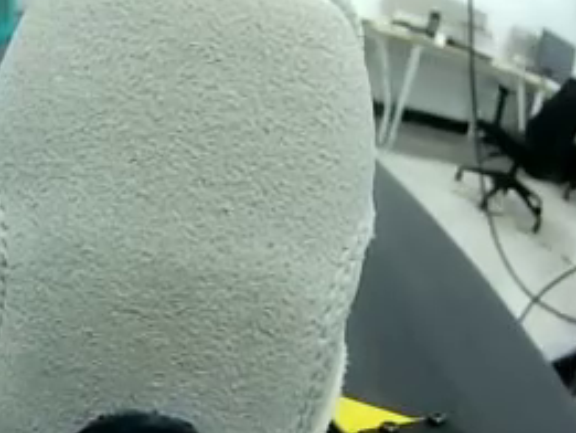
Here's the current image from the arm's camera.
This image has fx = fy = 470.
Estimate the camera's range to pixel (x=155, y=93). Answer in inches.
around 2.5 in
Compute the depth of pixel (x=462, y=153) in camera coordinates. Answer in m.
around 3.490 m
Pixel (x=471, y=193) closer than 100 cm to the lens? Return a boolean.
false
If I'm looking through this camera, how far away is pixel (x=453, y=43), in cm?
around 332.8 cm
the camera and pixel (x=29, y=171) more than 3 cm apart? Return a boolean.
true
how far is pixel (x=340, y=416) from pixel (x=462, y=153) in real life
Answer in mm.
around 3704 mm
